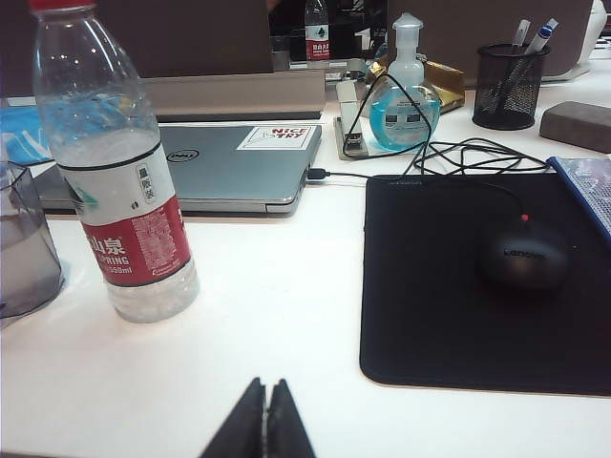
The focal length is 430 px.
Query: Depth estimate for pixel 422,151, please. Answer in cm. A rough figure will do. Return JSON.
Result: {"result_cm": 56}
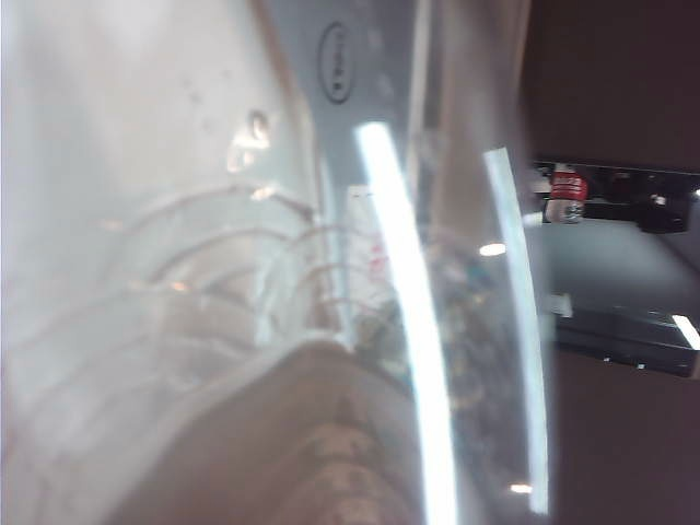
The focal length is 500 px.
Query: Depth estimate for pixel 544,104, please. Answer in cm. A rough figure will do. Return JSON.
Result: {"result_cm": 50}
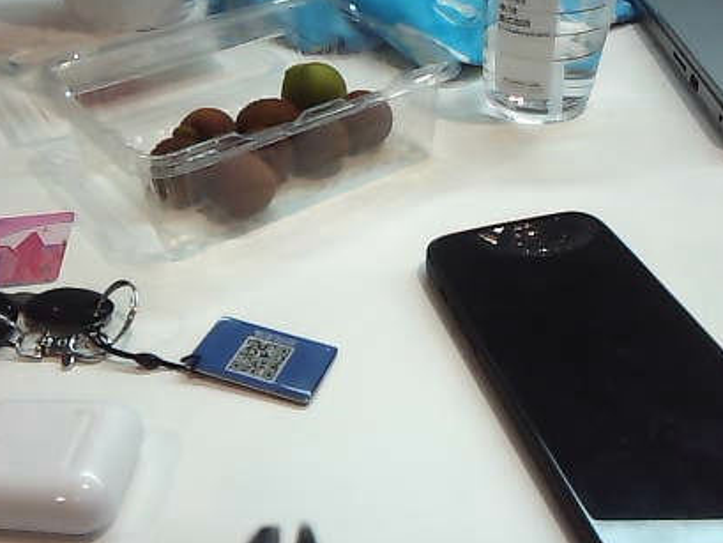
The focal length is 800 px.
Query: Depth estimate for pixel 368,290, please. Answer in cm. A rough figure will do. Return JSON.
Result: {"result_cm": 33}
